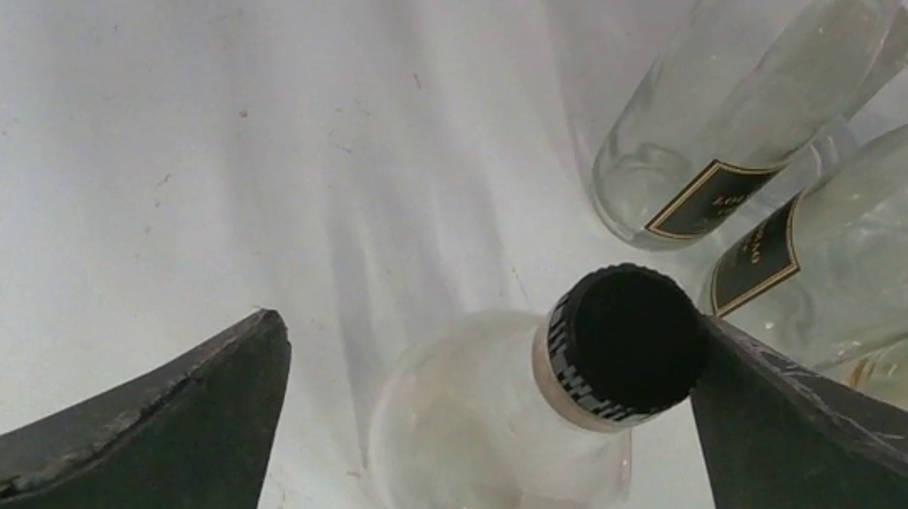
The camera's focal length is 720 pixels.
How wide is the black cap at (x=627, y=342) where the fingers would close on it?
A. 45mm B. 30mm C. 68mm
B

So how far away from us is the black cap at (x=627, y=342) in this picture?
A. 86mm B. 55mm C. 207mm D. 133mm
D

